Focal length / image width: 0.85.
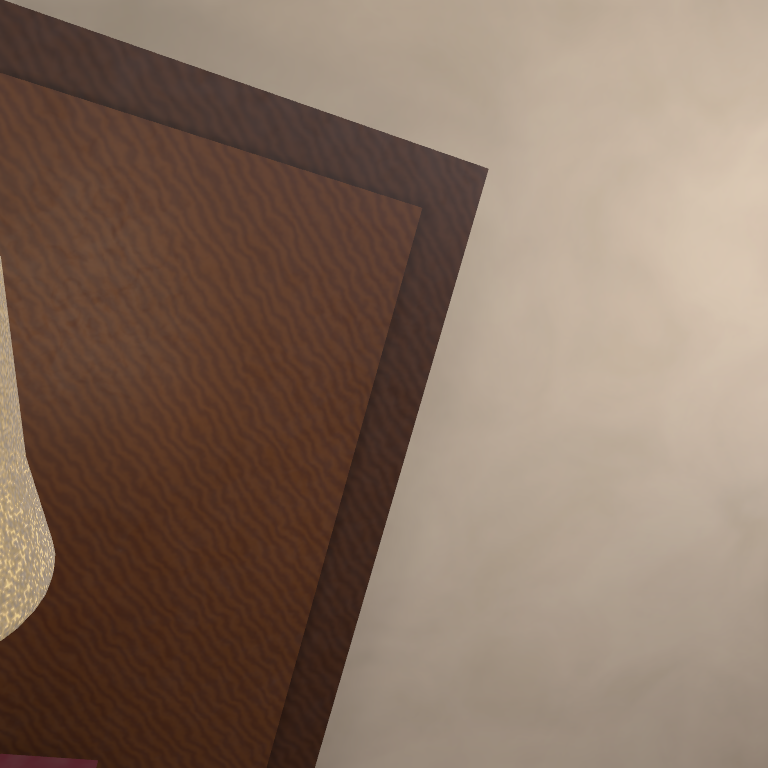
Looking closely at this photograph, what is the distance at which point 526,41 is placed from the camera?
1320 millimetres

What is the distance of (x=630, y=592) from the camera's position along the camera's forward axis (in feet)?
5.439

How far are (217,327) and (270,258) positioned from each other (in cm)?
14.5

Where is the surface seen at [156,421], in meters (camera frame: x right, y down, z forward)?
(-0.384, 0.063, 1.105)

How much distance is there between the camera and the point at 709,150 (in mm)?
1458

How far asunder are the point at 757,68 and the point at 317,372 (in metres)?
1.194

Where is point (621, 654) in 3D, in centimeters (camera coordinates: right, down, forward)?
(61.3, 69.9, 169.2)

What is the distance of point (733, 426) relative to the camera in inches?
63.95

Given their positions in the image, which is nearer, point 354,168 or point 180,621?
point 354,168

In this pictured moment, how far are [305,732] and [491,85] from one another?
1.348 metres

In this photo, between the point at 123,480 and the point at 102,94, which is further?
the point at 123,480

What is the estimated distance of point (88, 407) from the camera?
42.37 inches

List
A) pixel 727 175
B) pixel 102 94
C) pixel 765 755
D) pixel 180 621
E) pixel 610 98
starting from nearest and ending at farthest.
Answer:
1. pixel 102 94
2. pixel 180 621
3. pixel 610 98
4. pixel 727 175
5. pixel 765 755

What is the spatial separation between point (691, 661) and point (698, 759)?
12.65 inches

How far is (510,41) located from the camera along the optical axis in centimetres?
131.3

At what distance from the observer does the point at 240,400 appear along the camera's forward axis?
112.9 cm

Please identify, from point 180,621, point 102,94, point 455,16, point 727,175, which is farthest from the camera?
point 727,175

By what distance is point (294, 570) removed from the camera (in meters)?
1.216

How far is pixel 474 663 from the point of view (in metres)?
1.597

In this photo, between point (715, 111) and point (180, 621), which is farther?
point (715, 111)

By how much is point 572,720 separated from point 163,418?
1.327 meters

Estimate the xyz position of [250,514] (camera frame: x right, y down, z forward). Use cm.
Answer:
(-23.9, 23.4, 117.5)

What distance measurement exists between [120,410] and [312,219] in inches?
17.74
